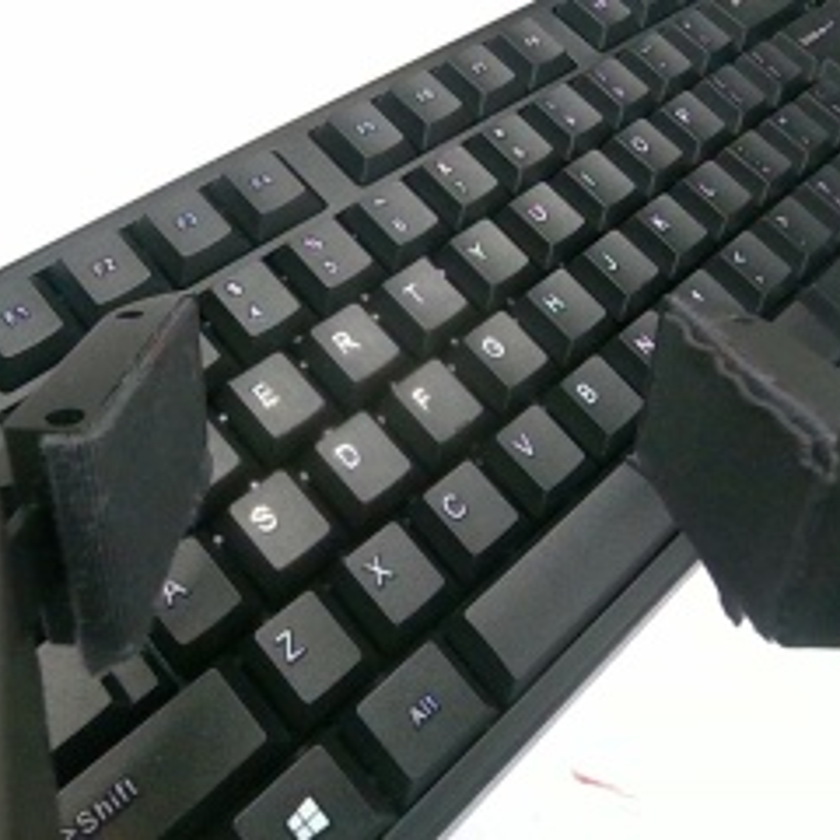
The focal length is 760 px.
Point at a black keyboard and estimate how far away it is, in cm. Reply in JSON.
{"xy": [768, 159], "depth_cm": 18.7}
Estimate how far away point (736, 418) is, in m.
0.089
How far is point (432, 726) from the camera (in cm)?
12.0
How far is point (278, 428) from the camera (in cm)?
13.5
